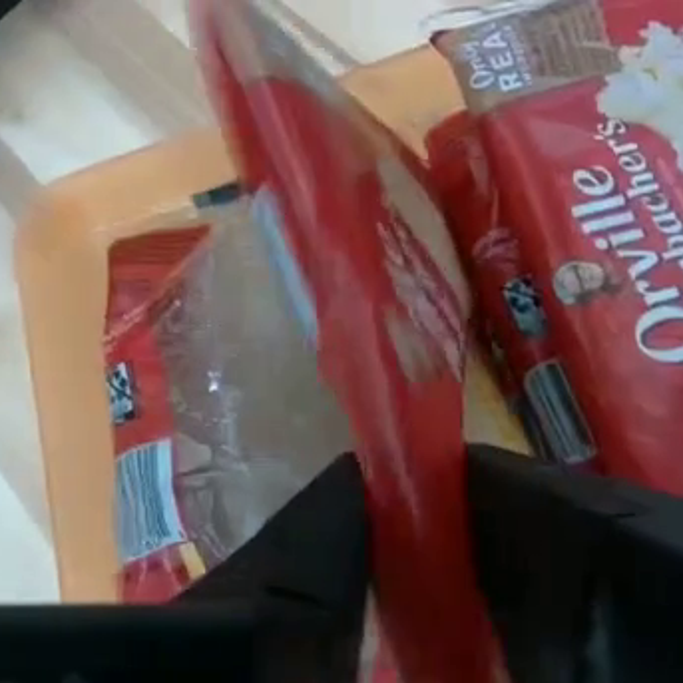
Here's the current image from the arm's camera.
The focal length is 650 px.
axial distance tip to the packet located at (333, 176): 2 centimeters.
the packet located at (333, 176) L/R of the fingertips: Left.
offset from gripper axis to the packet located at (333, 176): 1 centimeter left and 5 centimeters up.
